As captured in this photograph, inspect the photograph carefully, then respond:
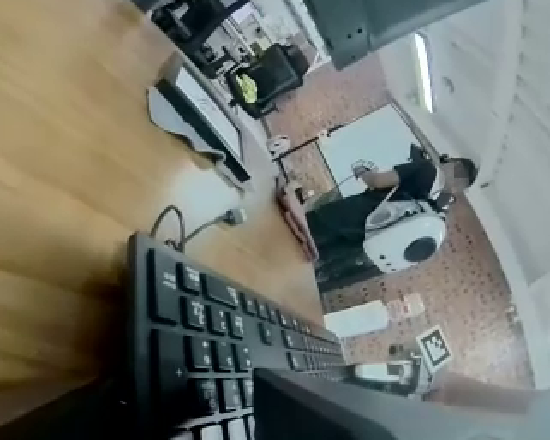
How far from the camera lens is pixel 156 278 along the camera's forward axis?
98 millimetres

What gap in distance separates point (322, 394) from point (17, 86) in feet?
0.63

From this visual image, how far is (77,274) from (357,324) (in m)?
3.36

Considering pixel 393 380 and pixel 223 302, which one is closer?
pixel 223 302

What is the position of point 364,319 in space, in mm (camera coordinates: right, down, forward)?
(1104, 1144, 3030)

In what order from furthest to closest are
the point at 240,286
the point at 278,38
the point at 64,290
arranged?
the point at 278,38
the point at 240,286
the point at 64,290

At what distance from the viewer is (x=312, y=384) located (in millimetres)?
74

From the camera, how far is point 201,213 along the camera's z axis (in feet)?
0.68

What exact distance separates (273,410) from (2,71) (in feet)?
0.66

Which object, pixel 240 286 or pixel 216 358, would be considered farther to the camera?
pixel 240 286

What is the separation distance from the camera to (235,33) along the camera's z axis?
2259 mm

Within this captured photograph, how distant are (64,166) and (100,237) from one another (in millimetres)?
41

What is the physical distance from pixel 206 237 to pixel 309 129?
15.021 ft

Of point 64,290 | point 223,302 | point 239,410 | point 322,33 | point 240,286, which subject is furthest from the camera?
point 322,33

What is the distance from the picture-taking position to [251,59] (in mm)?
2570

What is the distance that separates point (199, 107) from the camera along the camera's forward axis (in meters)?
0.27

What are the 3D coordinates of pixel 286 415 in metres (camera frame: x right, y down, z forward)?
(0.007, 0.059, 0.068)

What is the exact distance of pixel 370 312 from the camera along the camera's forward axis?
3.04m

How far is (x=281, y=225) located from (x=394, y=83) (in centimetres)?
477.2

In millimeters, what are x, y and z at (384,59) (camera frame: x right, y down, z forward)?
(1871, -2570, 4013)

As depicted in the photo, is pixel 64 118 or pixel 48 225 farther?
pixel 64 118

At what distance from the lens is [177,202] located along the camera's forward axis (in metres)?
0.18

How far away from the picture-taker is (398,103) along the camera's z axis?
4.19 metres
